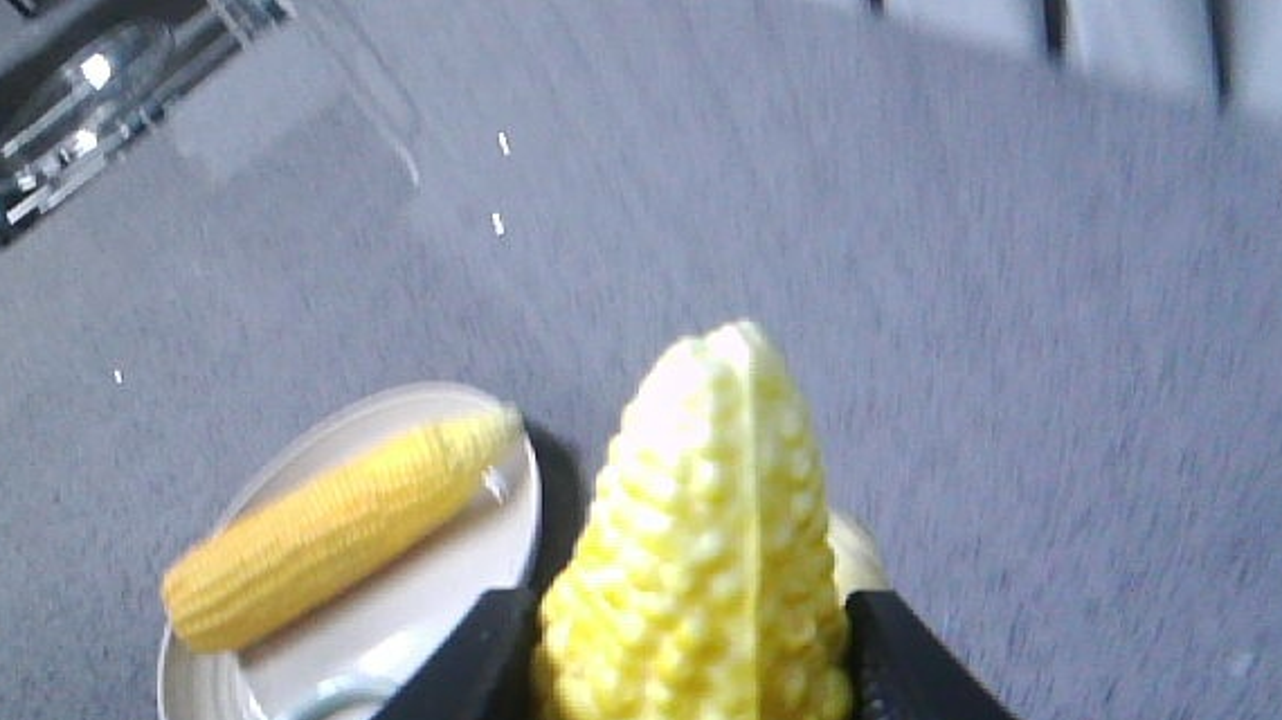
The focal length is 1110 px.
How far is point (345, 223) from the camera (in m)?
0.735
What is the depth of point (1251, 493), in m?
0.357
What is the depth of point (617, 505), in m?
0.104
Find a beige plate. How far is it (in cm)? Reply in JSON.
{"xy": [383, 626], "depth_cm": 47.9}
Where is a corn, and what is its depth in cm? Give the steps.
Position in the image: (342, 525)
Edge pixels: (172, 624), (519, 423)
Size in the image = √((519 − 172)² + (624 − 423)²) = 401 px
Actual size ≈ 17.6 cm
Depth = focal length × actual size ÷ size in the image = 1110 × 17.6 ÷ 401 = 48.7 cm
